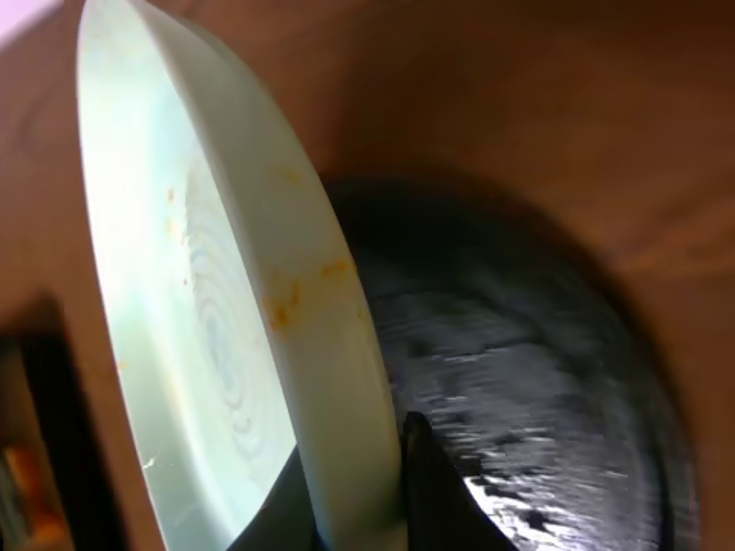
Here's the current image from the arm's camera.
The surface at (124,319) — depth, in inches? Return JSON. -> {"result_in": 7.8}
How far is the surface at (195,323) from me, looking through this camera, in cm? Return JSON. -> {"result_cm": 17.9}
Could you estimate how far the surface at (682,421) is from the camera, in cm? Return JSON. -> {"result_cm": 25.4}
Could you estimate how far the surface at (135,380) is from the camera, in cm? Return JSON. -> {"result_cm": 20.0}
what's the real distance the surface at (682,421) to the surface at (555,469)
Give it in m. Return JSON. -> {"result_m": 0.068}
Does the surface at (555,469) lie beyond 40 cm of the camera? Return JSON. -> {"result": false}
